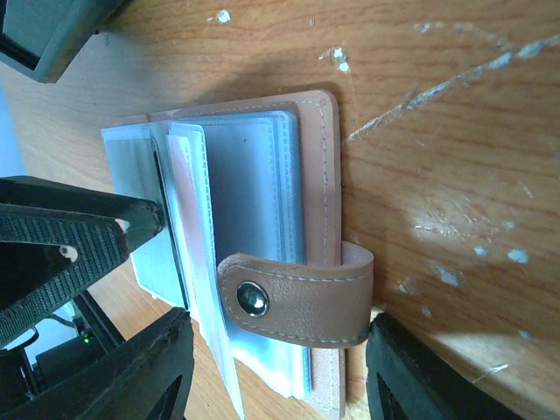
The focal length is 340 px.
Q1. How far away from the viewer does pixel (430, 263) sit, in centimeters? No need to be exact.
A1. 8

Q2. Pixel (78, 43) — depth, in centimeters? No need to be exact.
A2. 14

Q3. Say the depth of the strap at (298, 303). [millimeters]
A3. 82

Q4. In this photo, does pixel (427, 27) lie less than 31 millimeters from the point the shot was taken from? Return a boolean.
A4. False

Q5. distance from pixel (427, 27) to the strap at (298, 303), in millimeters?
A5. 65

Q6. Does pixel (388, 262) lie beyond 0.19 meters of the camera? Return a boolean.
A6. False

